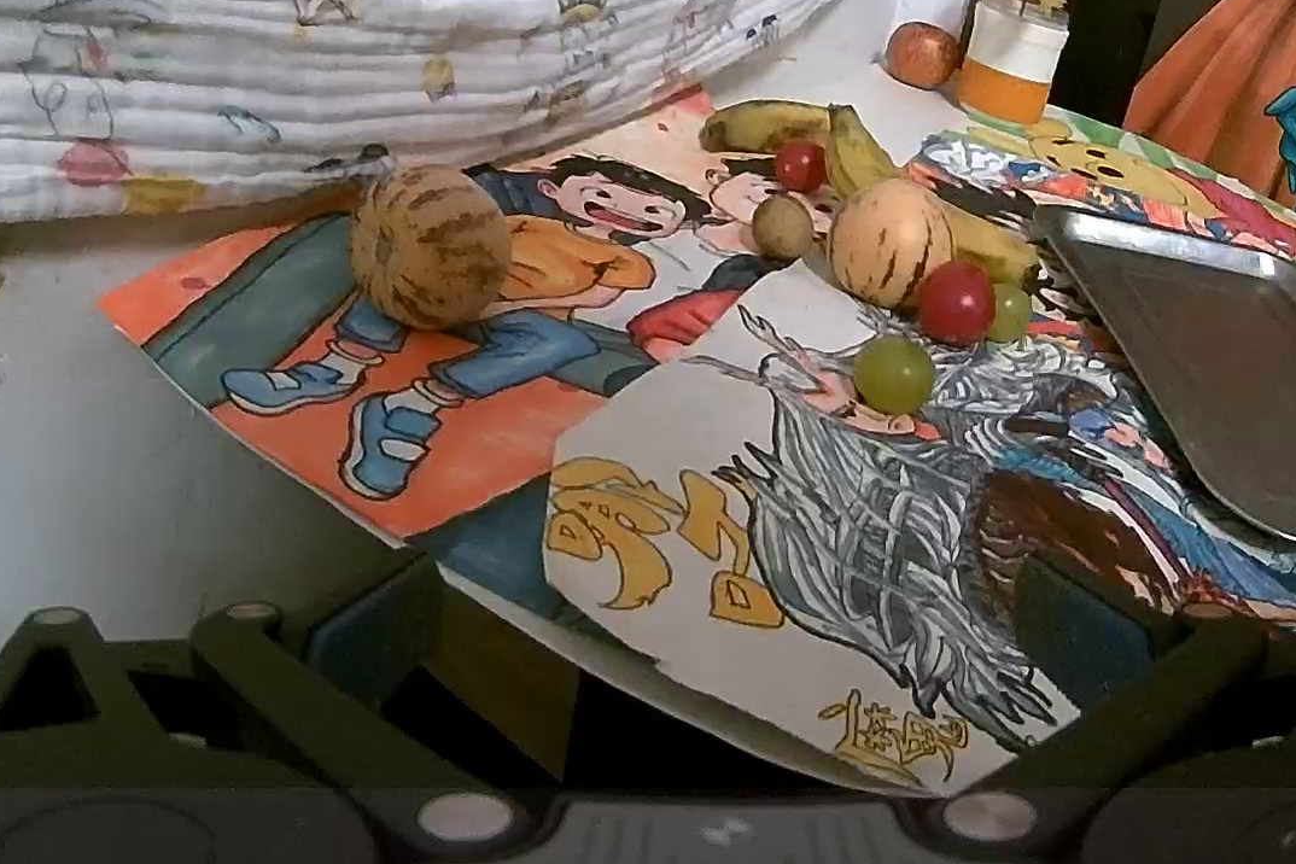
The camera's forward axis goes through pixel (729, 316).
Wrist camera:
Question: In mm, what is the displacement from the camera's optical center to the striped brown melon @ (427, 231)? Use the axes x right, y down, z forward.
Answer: (-87, -32, 250)

